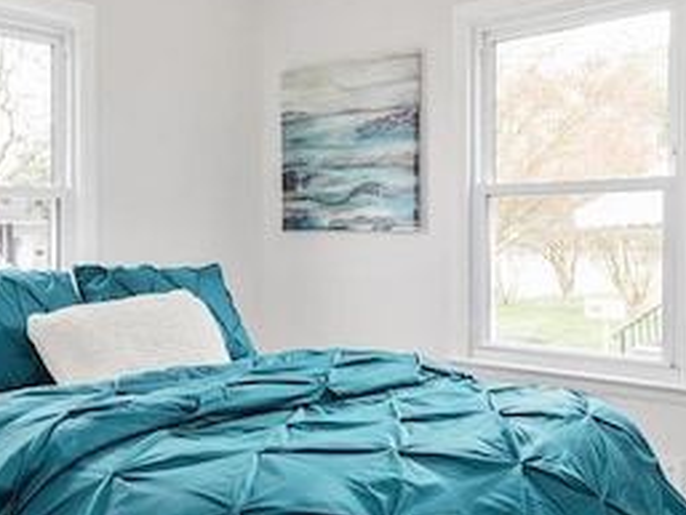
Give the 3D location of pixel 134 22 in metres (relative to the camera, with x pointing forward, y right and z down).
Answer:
(3.66, -0.89, -1.00)

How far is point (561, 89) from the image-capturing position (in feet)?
11.0

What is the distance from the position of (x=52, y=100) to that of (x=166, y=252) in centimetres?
81

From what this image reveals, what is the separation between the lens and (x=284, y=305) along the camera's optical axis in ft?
13.7

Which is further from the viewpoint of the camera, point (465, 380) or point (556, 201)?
point (556, 201)

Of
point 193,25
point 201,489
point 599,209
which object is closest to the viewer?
point 201,489

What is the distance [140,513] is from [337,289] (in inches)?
102

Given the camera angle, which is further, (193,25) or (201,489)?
(193,25)

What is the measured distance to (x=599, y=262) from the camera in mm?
3265

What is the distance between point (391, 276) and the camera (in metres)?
3.81

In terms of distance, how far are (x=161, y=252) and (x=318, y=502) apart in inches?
98.2

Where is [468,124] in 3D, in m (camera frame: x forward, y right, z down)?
(3.55, 0.50, -0.54)

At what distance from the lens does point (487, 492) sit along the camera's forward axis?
1.60 metres

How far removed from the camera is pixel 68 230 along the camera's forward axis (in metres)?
3.44

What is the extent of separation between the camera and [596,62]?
128 inches

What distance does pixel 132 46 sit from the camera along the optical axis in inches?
144

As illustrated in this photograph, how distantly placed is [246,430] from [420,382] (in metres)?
0.63

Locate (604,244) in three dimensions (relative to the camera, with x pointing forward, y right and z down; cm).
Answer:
(325, 94, -5)

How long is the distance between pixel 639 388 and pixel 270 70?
88.0 inches

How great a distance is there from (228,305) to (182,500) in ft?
5.57

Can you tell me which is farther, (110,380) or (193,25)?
(193,25)

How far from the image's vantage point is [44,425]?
1716 mm

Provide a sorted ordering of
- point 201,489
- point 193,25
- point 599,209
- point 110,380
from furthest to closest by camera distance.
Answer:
point 193,25 > point 599,209 > point 110,380 > point 201,489
